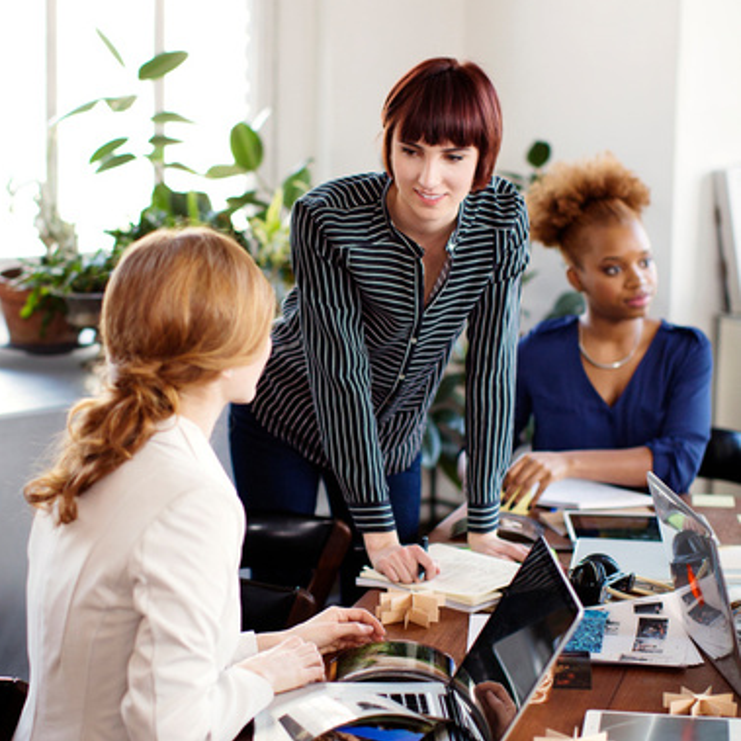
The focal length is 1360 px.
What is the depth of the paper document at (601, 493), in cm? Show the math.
Endpoints: (537, 498), (651, 497)
Real size: about 21.1 cm
Size in pixels = sqrt((651 - 537)^2 + (498 - 497)^2) = 114 px
Distance = focal length * real size / size in pixels = 1360 * 21.1 / 114 = 251.7 cm
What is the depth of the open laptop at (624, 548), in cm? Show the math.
Endpoints: (571, 556), (667, 556)
Real size: about 16.3 cm
Size in pixels = 667 - 571 = 96 px
Distance = focal length * real size / size in pixels = 1360 * 16.3 / 96 = 230.9 cm
